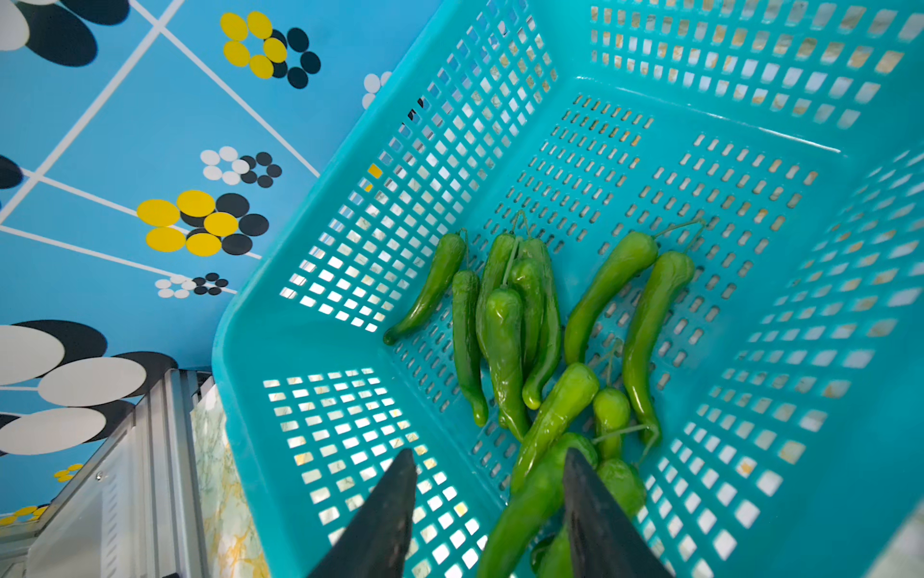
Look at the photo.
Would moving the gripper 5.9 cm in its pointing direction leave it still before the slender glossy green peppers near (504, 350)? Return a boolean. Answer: True
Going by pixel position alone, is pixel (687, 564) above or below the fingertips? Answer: Below
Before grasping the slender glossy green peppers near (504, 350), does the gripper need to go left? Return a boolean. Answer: False
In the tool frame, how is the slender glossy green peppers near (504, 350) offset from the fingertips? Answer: 1.6 cm right, 3.4 cm down, 9.7 cm forward
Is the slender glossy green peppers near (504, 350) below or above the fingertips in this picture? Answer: Above
